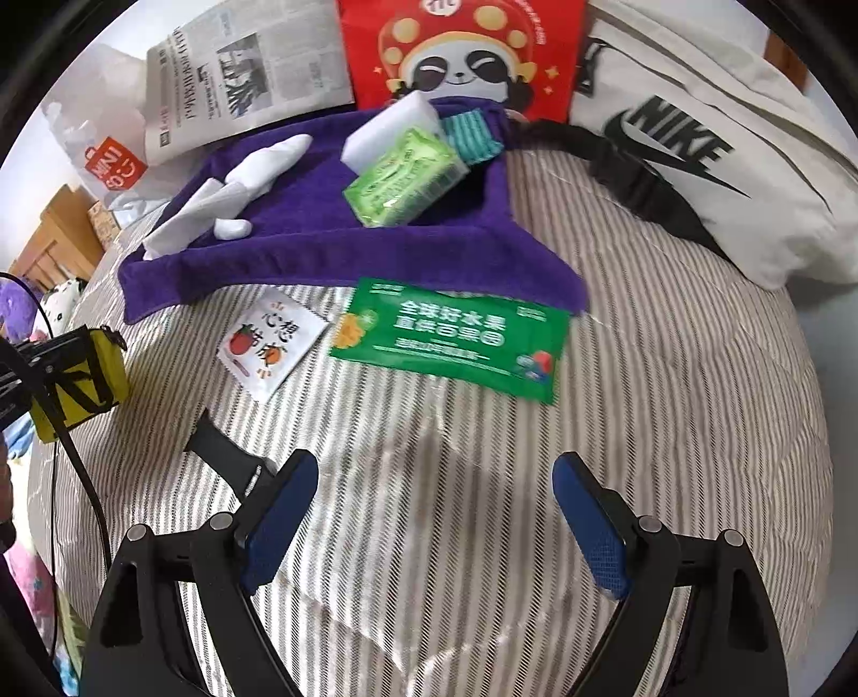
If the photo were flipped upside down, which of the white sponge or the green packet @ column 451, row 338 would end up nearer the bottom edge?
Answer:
the white sponge
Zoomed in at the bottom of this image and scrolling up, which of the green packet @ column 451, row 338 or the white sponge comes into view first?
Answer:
the green packet
